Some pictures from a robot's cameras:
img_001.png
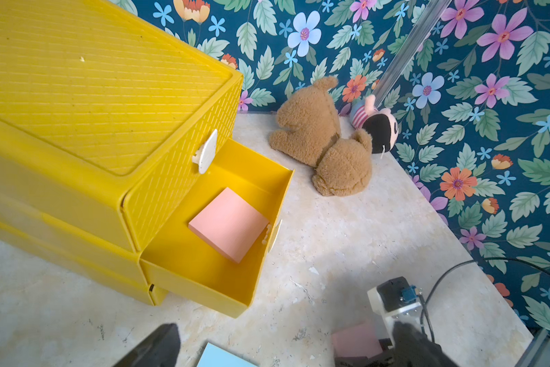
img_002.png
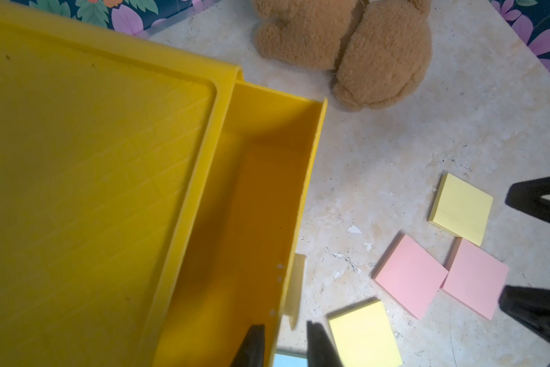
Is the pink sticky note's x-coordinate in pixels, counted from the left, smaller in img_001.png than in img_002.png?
yes

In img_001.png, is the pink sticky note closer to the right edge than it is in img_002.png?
no

